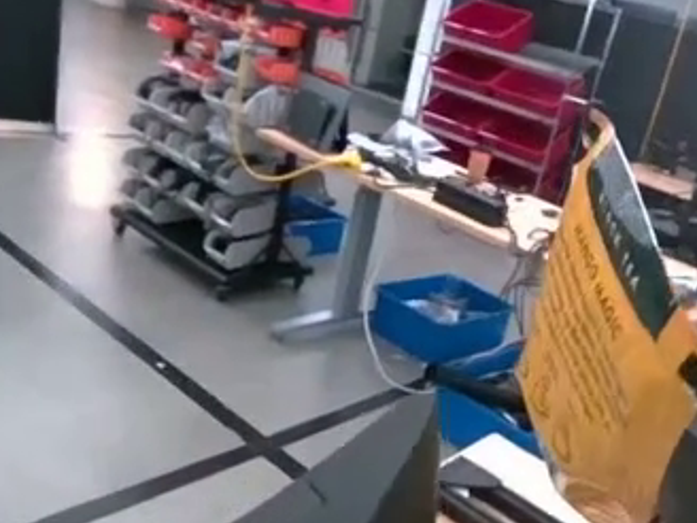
please estimate depth for pixel (640, 234)
a: 0.14 m
b: 0.09 m
c: 0.06 m
b

please estimate depth for pixel (419, 387)
a: 28.79 m
b: 2.76 m
c: 13.18 m
d: 6.03 m
b

please estimate depth for the tea packet seen at (613, 353)
a: 0.34 m
b: 0.10 m
c: 0.18 m
b

please estimate depth for pixel (630, 7)
a: 4.81 m
b: 9.52 m
a

please estimate depth for pixel (330, 345)
a: 3.02 m
b: 0.65 m
c: 1.40 m
a

please estimate depth for pixel (275, 52)
a: 0.67 m
b: 1.09 m
c: 2.92 m
d: 1.79 m
c

What distance separates pixel (683, 475) from the camera?
a: 0.08 m
b: 0.04 m
a

If I'm looking through this camera, how far away is pixel (375, 86)?
a: 5.92 m
b: 2.44 m
c: 3.80 m
d: 1.56 m
a

